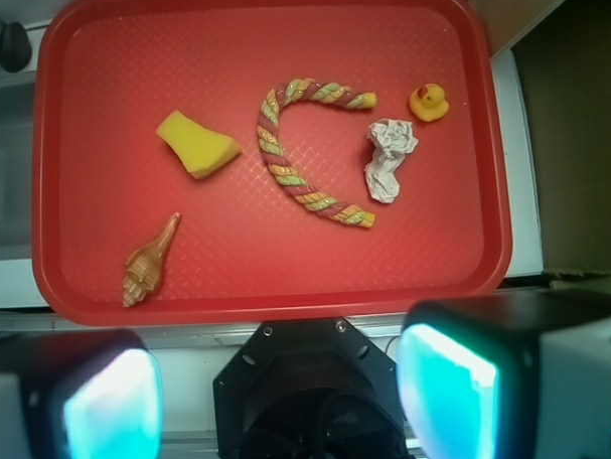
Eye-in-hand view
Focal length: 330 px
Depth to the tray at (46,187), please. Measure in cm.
26.6

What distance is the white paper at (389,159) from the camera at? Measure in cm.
27.9

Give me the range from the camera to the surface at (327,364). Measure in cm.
24.0

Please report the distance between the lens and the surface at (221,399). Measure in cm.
25.8

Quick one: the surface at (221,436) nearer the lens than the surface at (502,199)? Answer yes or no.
yes

